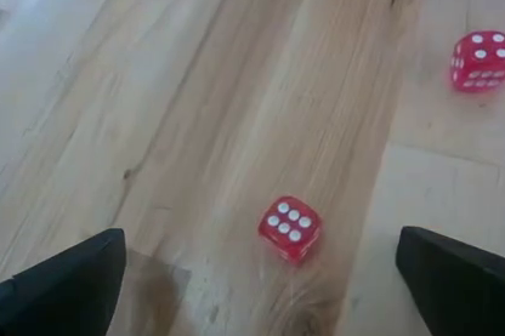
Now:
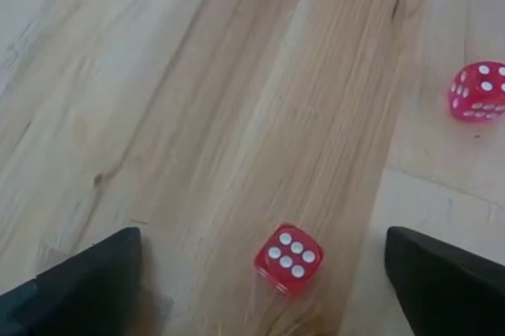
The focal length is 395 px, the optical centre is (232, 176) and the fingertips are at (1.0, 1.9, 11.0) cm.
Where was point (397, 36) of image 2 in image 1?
[396, 22]
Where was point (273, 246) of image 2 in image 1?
[272, 215]
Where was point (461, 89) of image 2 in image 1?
[458, 61]
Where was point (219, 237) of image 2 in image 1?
[232, 214]
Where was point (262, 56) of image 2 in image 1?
[268, 55]
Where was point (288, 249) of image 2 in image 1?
[286, 216]
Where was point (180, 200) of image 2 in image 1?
[196, 186]
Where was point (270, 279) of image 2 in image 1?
[272, 246]
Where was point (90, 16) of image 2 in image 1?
[119, 41]
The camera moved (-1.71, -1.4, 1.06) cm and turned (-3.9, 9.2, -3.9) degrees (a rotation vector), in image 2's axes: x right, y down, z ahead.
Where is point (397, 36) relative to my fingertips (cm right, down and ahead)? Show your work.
Match in image 1: (396, 22)
Lens distortion: small
Without the rotation = (396, 22) rotated by (3.9, -9.2, 3.9) degrees = (340, 9)
Shift in x = 340 - 397 = -57 px
Pixels from centre = 340 - 232 = 108 px
Depth = (focal length * move right - pixels from centre * move ahead) / shift = (395 * (-1.71) - 108 * 1.06) / (-57) = (-675.45 - 114.48) / (-57) = -789.93 / (-57) = 13.9 cm
Right of the camera = (x - centre x) * depth / focal length = (397 - 232) * 13.9 / 395 = 5.8 cm
Down from the camera = (y - centre y) * depth / focal length = (36 - 176) * 13.9 / 395 = -4.9 cm
Offset = (right, down, depth) - fingertips = (5.8, -4.9, 13.9) - (1.0, 1.9, 11.0) = (4.8, -6.8, 2.9) cm
Would the fingertips close on that exact spot? no
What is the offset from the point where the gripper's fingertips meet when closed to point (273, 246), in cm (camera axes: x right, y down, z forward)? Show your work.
Match in image 1: (272, 215)
Lens distortion: small
Without the rotation = (272, 215) rotated by (3.9, -9.2, 3.9) degrees = (207, 188)
Shift in x = 207 - 273 = -66 px
Pixels from centre = 207 - 232 = -25 px
Depth = (focal length * move right - pixels from centre * move ahead) / shift = (395 * (-1.71) - (-25) * 1.06) / (-66) = (-675.45 - (-26.5)) / (-66) = -648.95 / (-66) = 9.8 cm
Right of the camera = (x - centre x) * depth / focal length = (273 - 232) * 9.8 / 395 = 1.0 cm
Down from the camera = (y - centre y) * depth / focal length = (246 - 176) * 9.8 / 395 = 1.7 cm
Offset = (right, down, depth) - fingertips = (1.0, 1.7, 9.8) - (1.0, 1.9, 11.0) = (0.0, -0.2, -1.2) cm
Would the fingertips close on that exact spot? yes
